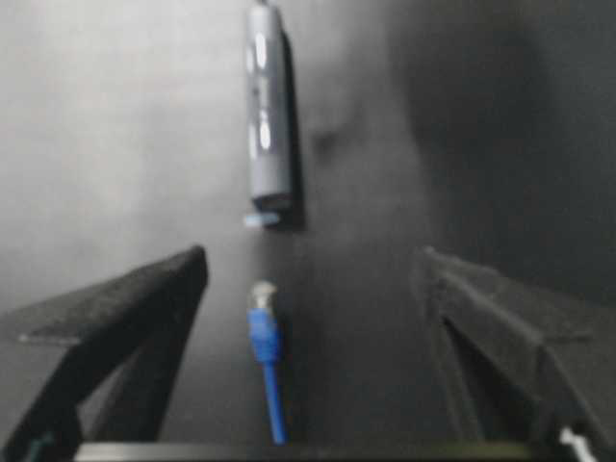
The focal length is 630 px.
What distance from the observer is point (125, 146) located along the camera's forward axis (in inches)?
14.06

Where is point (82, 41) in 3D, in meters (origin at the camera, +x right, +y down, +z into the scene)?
(-0.140, -0.125, 0.394)

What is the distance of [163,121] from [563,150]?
22.3cm

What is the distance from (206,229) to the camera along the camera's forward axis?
0.33 meters

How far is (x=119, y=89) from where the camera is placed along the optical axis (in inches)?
14.76

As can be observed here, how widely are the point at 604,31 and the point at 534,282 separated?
0.17m

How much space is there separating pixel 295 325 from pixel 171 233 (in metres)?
0.08

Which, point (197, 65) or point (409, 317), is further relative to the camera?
point (197, 65)

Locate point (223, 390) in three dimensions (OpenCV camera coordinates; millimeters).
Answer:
(-38, 71, 294)

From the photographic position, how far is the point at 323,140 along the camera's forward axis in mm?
348

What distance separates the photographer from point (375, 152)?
1.121ft

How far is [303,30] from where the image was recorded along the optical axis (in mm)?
382

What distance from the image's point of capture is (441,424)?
0.28 m

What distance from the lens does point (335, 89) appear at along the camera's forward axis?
14.24 inches

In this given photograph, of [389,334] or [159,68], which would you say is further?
[159,68]

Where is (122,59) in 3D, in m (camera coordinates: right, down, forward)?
(-0.112, -0.111, 0.385)

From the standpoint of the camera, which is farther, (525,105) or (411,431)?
(525,105)

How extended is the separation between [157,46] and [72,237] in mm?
133

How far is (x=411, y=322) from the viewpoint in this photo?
300 millimetres

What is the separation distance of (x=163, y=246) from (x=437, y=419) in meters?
0.16

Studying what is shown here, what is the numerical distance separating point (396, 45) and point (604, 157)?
13.3 centimetres
